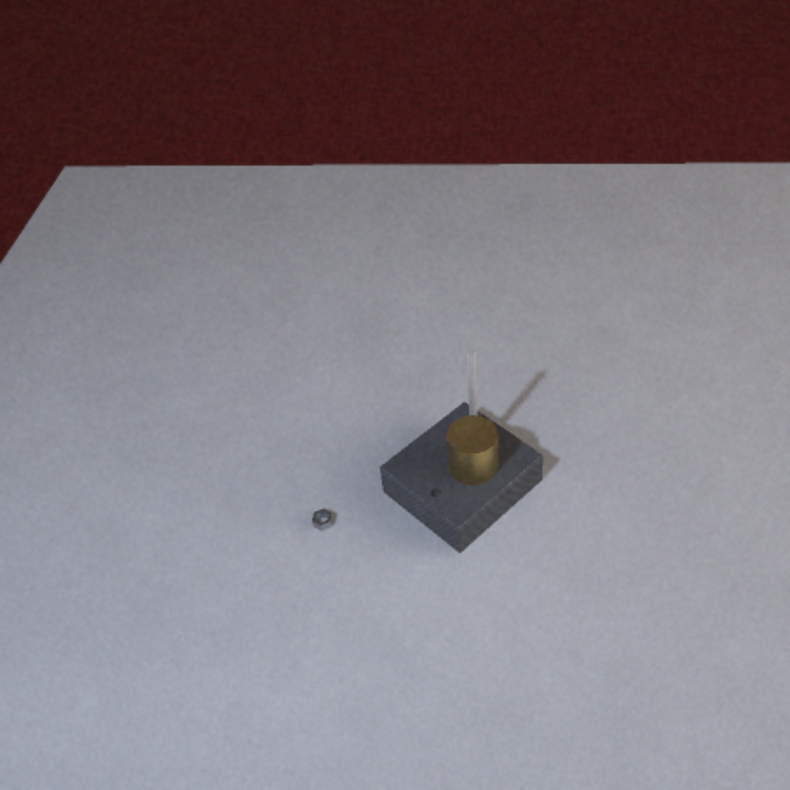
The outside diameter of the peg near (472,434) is 0.025 metres.
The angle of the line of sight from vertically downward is 44 degrees.
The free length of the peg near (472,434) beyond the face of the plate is 0.025 metres.
